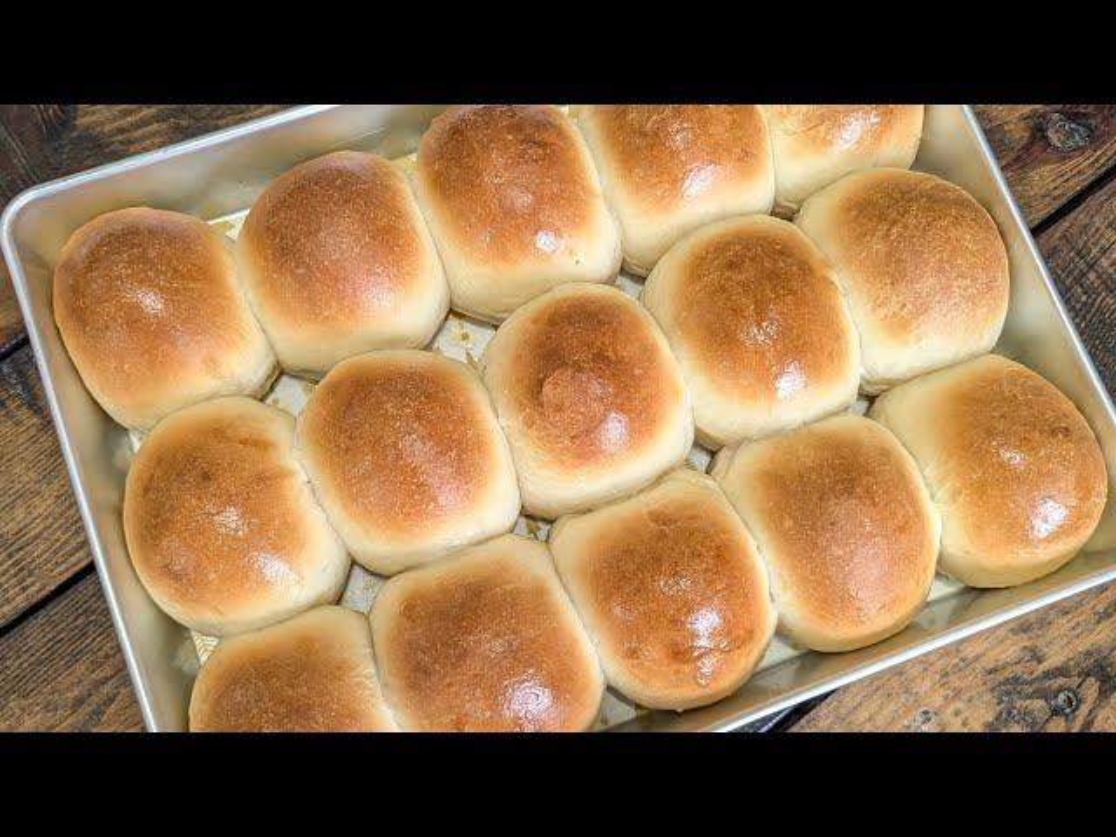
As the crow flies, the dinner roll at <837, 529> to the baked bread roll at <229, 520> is 21 centimetres.
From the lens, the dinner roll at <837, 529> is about 54 centimetres away.
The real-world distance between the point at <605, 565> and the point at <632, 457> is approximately 4 centimetres.
